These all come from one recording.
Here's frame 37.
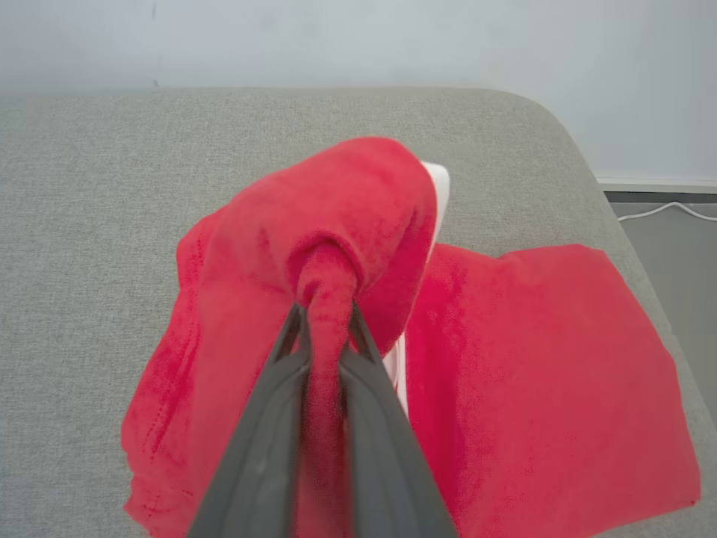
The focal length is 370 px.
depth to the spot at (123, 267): 223 millimetres
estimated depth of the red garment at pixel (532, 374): 202 millimetres
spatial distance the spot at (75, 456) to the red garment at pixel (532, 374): 243 millimetres
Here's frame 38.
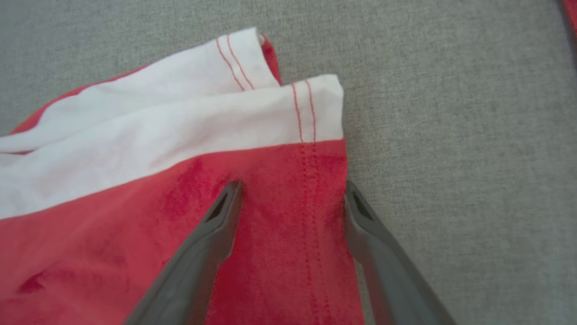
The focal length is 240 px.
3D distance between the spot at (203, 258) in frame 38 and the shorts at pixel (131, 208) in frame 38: 53 millimetres
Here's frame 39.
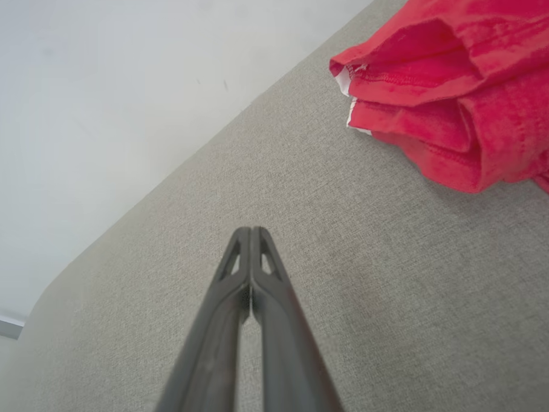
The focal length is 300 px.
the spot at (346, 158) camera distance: 219 millimetres
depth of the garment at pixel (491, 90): 107 millimetres
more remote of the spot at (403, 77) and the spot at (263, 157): the spot at (263, 157)
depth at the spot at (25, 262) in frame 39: 763 millimetres
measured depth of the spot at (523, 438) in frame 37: 187 millimetres
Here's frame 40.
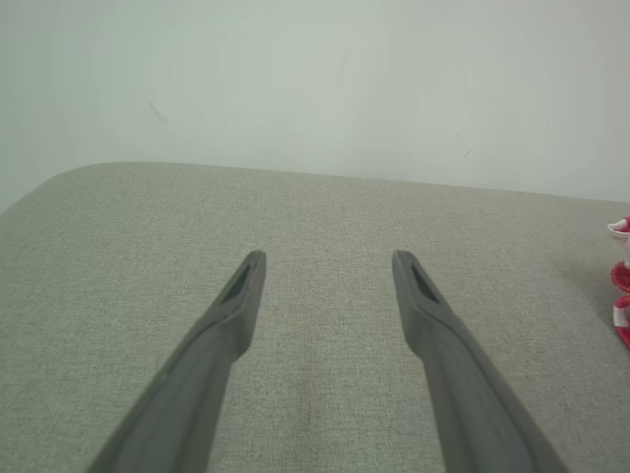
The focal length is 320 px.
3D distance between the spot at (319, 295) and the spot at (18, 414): 193 millimetres
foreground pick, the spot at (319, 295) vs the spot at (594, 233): the spot at (319, 295)
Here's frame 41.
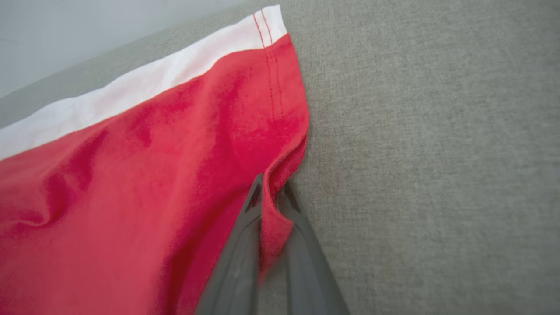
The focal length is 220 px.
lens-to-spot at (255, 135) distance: 105 millimetres
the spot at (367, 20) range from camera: 121 millimetres
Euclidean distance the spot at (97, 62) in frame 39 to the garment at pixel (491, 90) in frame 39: 566 millimetres
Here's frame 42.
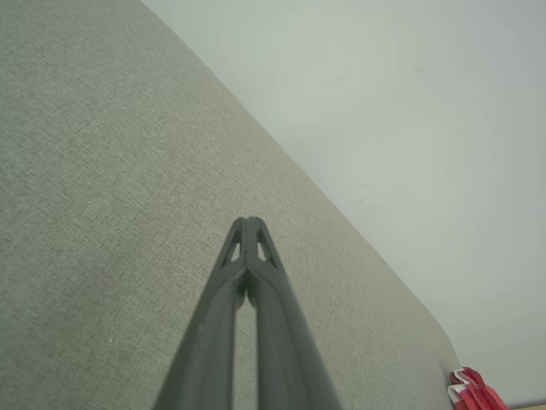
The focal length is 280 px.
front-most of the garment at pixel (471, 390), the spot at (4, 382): the spot at (4, 382)
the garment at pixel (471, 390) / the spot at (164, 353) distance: 502 millimetres
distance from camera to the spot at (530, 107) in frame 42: 535 millimetres
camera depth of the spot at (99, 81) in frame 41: 193 millimetres
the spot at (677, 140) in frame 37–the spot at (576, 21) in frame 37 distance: 330 millimetres
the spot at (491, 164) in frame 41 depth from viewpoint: 77 millimetres
